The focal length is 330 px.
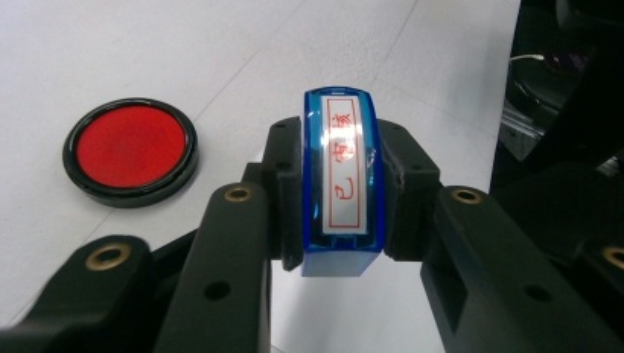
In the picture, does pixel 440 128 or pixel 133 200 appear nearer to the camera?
pixel 133 200

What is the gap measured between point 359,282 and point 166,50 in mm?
209

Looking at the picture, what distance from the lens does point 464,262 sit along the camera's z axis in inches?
2.50

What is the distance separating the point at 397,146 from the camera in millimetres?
96

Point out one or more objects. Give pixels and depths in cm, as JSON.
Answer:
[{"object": "blue stamp", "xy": [340, 178], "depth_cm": 9.3}]

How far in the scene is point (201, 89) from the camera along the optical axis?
0.23 metres

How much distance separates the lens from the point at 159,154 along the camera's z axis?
0.18 metres

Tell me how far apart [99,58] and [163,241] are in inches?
5.70

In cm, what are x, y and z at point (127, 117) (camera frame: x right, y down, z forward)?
(-10.8, -3.4, 19.2)

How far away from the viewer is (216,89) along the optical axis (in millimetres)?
232

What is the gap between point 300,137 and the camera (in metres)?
0.10

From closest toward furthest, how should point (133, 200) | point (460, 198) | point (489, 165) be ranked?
point (460, 198)
point (133, 200)
point (489, 165)

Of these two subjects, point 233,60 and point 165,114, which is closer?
point 165,114

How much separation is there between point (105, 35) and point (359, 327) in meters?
0.26

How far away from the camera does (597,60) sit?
0.28m

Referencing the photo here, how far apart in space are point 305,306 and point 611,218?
0.806ft

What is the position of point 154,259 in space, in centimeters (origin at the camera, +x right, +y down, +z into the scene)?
(-3.4, 1.8, 7.0)

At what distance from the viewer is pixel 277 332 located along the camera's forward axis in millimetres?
160
